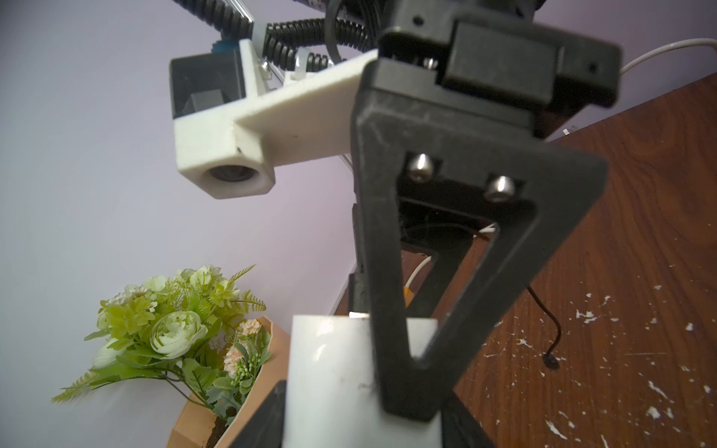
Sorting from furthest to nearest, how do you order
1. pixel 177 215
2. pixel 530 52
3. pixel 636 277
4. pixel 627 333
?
pixel 177 215 > pixel 636 277 > pixel 627 333 > pixel 530 52

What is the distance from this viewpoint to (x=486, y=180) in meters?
0.061

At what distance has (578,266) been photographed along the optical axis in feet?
1.017

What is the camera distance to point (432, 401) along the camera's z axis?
6.7cm

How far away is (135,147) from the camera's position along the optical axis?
0.436 metres

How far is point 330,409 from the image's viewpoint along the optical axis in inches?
2.73

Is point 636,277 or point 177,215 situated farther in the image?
point 177,215

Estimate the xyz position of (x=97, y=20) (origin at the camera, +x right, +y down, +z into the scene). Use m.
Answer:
(-0.440, -0.353, 0.426)

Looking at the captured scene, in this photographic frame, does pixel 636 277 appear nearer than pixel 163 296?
Yes

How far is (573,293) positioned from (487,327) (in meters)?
0.315

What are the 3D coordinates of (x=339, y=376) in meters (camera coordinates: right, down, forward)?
(-0.006, 0.035, 0.072)

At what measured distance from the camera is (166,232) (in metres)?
0.446

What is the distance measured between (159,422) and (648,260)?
680 mm

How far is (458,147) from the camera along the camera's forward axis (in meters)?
0.058

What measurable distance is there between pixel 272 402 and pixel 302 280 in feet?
1.759

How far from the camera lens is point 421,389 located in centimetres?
6.6

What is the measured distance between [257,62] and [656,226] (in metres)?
0.419

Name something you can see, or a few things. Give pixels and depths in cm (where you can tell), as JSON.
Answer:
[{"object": "white charger cube", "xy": [330, 368], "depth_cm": 7.2}, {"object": "thin black cable", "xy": [559, 329]}]
